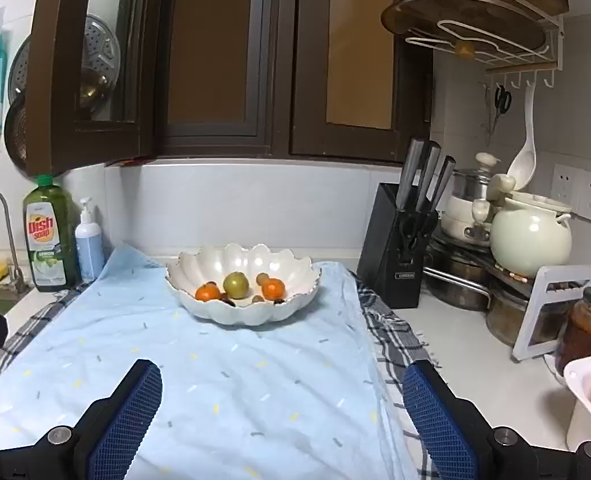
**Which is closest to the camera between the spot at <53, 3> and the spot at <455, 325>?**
The spot at <53, 3>

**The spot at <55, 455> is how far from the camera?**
About 58 millimetres

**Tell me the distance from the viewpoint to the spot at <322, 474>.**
About 267 millimetres

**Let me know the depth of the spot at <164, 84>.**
About 771 millimetres

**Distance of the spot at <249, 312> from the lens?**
About 502 millimetres

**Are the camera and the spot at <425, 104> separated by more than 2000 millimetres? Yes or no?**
No

